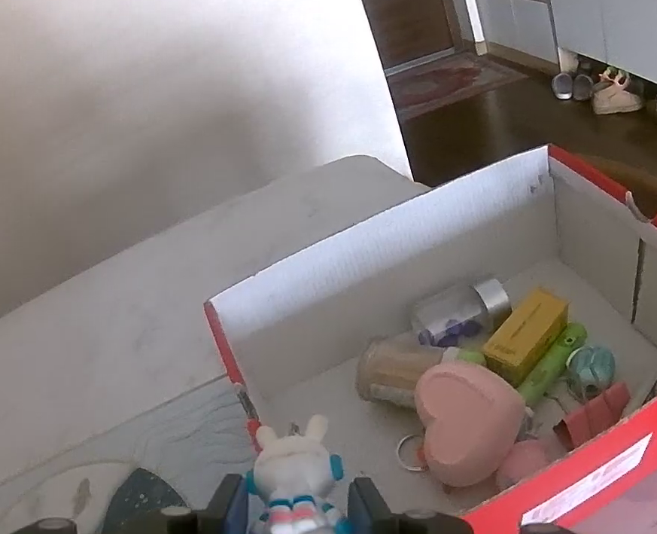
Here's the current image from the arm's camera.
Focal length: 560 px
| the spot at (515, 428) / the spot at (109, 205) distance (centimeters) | 103.1 |
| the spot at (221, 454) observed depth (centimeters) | 36.2 |
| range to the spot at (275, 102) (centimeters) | 113.3 |
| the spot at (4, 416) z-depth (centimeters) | 40.9 |
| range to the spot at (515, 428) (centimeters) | 28.4 |
